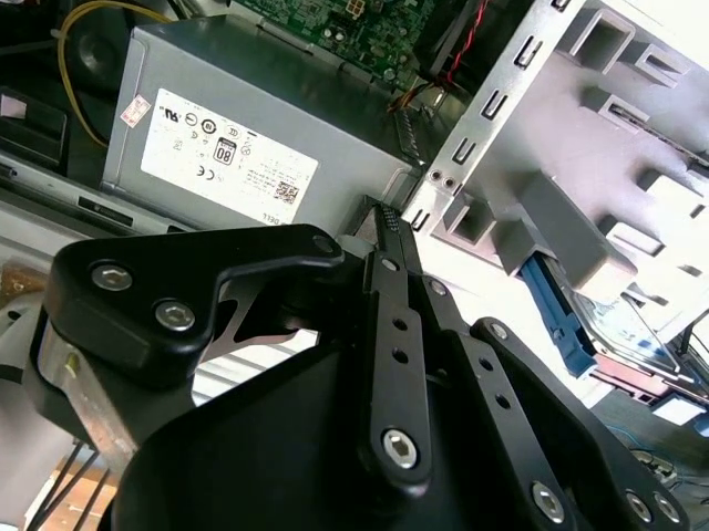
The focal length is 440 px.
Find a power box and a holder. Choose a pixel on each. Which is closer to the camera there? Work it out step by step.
Power box: at (245, 143), depth ≈ 20.4 cm
Holder: at (619, 143), depth ≈ 34.4 cm
Compare the depths: 20.4 < 34.4
Closer: power box
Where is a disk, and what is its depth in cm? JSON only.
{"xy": [626, 333], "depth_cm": 30.7}
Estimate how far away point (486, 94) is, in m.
0.175
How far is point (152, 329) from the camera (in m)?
0.069
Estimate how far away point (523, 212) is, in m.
0.380
